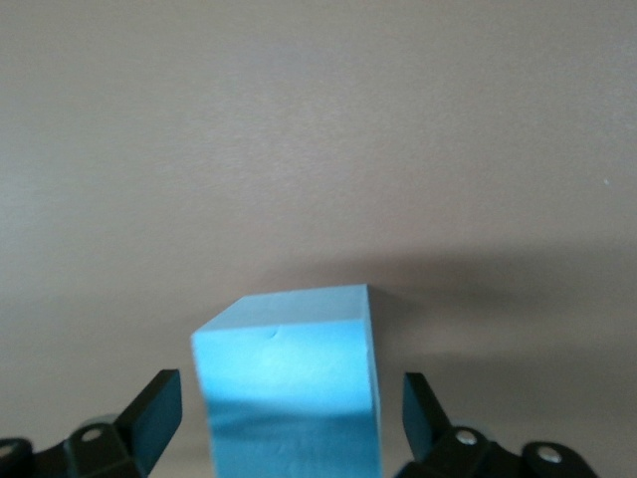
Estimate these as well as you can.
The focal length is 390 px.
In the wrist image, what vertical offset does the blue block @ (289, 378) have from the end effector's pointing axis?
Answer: up 18 mm
